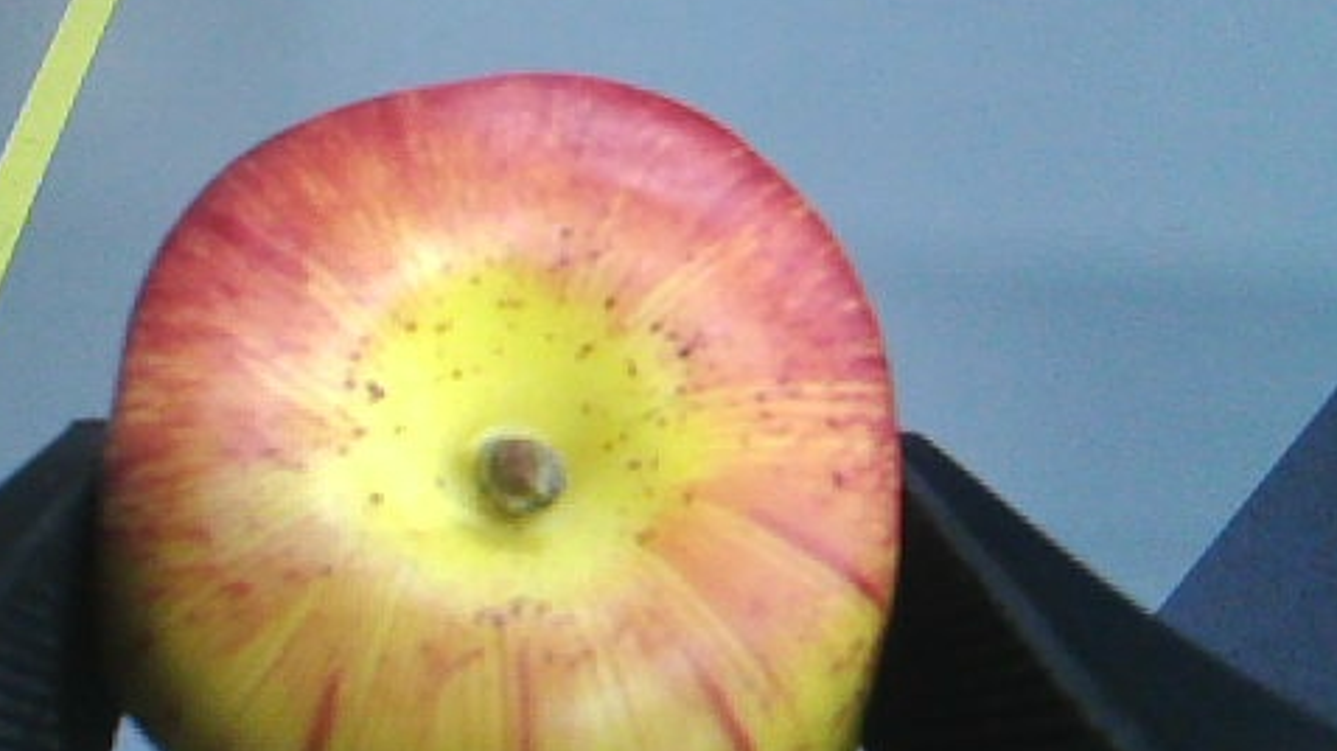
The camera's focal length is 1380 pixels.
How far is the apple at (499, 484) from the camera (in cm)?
10.4
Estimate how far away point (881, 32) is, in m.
1.635
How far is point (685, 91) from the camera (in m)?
1.610
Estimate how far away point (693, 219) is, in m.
0.115
